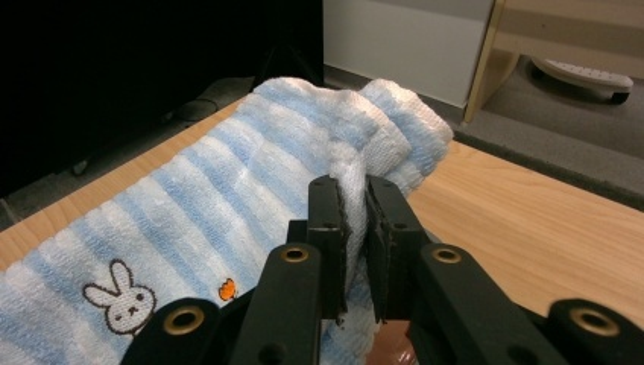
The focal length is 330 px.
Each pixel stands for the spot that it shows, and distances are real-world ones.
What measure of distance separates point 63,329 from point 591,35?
1.331m

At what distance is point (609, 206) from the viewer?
0.992 ft

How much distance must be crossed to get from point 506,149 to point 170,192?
1.341m

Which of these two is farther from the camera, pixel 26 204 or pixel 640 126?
pixel 640 126

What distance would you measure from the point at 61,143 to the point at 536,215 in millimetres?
1385

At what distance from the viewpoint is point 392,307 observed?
0.077 m

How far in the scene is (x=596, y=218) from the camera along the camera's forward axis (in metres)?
0.293

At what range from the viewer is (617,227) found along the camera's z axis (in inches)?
11.22

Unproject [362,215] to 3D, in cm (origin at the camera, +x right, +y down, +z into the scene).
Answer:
(1.2, 1.0, 9.6)

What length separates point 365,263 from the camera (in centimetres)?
9.5

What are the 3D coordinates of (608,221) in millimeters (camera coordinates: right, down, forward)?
(254, 35, 290)

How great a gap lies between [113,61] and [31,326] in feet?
4.176

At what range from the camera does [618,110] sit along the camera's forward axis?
1.353m

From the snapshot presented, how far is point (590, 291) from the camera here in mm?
246

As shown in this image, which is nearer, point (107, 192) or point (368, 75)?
point (107, 192)

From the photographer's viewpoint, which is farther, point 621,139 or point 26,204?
point 621,139

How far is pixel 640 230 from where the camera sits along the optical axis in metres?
0.281

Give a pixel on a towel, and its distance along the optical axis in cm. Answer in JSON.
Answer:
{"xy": [354, 163], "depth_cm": 10.9}
